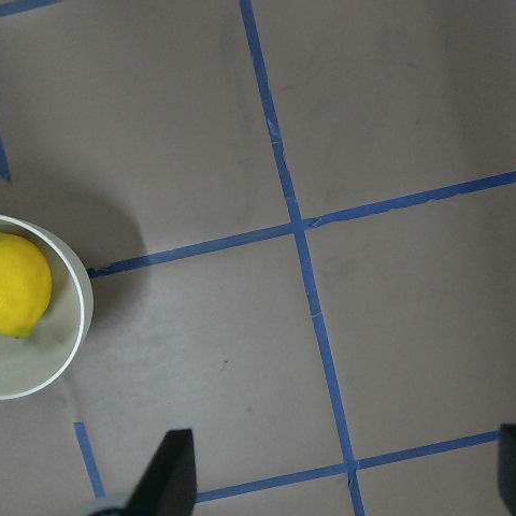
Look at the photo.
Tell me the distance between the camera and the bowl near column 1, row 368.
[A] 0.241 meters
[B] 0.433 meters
B
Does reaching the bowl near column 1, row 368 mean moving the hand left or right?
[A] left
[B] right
A
